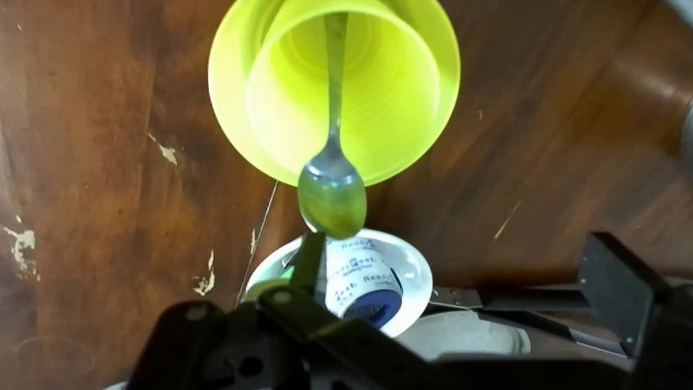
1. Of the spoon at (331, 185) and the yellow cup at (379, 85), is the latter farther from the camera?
yes
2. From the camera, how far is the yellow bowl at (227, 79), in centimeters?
22.9
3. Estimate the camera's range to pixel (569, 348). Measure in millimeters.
484
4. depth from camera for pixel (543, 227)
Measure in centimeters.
37.7
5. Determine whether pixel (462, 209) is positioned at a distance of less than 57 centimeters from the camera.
yes
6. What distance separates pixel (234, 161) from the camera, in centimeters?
30.6
